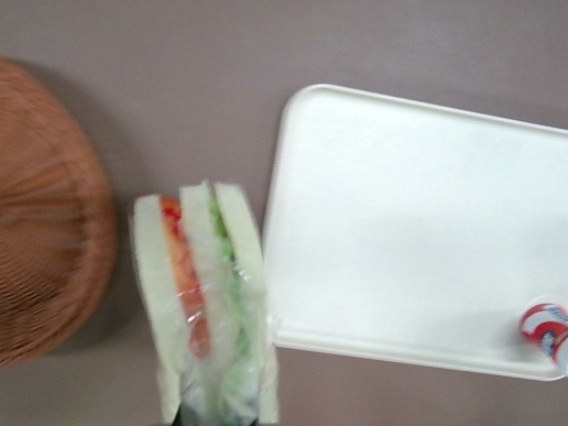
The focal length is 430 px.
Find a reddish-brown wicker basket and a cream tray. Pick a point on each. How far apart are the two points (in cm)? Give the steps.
Reddish-brown wicker basket: pixel (1, 207), depth ≈ 40.6 cm
Cream tray: pixel (436, 228), depth ≈ 43.6 cm
Gap across the image ≈ 42.7 cm
Depth gap = 43.6 - 40.6 = 3.0 cm
Total distance = sqrt(gap across the image^2 + depth gap^2) = sqrt(42.7^2 + 3.0^2) = 42.8 cm
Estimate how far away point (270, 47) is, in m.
0.382
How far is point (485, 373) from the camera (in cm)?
49.3
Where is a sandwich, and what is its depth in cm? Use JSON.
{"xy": [203, 295], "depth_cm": 15.0}
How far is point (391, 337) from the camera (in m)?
0.475
